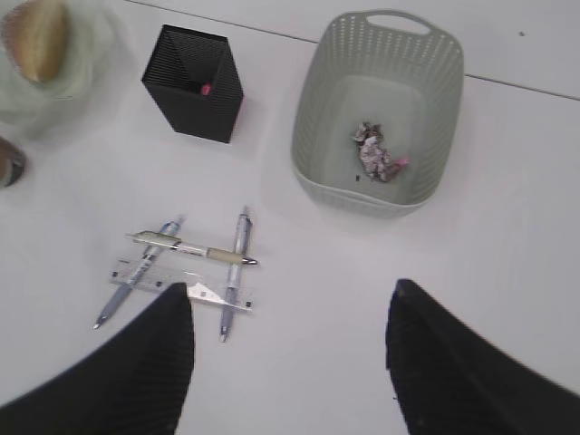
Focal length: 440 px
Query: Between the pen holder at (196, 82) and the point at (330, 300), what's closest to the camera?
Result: It's the point at (330, 300).
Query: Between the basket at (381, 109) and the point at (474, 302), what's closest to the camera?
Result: It's the point at (474, 302).
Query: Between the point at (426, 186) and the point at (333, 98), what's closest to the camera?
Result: It's the point at (426, 186).
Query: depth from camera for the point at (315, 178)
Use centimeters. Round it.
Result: That's 52cm.
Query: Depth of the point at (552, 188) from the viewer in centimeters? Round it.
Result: That's 51cm.
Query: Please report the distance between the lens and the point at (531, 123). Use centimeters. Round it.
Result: 53cm or so.
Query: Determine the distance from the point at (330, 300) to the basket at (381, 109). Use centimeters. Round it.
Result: ~24cm
